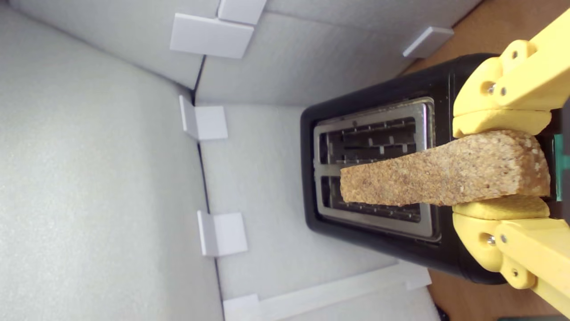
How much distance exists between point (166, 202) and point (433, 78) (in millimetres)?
393

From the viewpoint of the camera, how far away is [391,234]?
1.439 ft

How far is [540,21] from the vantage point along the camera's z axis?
508 millimetres

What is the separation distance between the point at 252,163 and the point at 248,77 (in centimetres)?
17.1

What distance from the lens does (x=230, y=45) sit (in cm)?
54.3

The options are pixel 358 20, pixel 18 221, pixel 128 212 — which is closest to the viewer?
pixel 18 221

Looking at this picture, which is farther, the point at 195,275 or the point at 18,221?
the point at 195,275

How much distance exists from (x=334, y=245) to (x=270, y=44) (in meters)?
0.408

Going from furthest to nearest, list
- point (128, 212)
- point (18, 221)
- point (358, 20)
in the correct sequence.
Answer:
1. point (358, 20)
2. point (128, 212)
3. point (18, 221)

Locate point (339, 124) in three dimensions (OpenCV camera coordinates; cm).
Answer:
(10.2, -7.0, 52.9)

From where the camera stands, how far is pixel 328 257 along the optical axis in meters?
0.665

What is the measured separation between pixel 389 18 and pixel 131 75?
0.435 metres

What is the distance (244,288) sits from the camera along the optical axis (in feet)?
1.927

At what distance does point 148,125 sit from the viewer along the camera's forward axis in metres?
0.521

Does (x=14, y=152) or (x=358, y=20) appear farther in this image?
(x=358, y=20)

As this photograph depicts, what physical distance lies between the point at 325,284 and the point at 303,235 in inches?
3.99

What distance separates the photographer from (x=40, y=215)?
0.346m

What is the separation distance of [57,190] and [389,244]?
1.325 ft

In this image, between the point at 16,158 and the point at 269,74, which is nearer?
the point at 16,158

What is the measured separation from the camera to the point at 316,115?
581 mm

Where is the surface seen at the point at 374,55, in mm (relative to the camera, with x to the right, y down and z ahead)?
(194, -221, 656)

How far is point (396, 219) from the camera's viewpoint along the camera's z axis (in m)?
0.423

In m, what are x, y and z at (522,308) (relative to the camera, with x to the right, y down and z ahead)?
(0.429, 0.245, 0.570)
